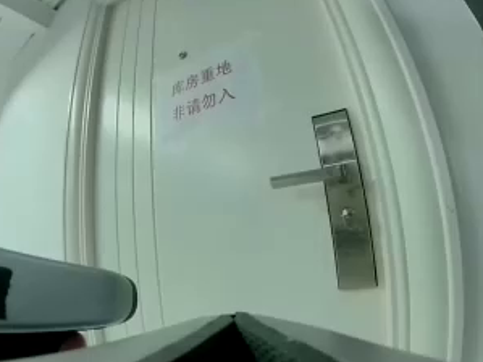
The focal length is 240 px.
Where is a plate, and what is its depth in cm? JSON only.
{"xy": [344, 199], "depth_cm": 41.0}
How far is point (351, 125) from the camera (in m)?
0.422
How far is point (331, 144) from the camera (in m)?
0.433
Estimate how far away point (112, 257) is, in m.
0.693
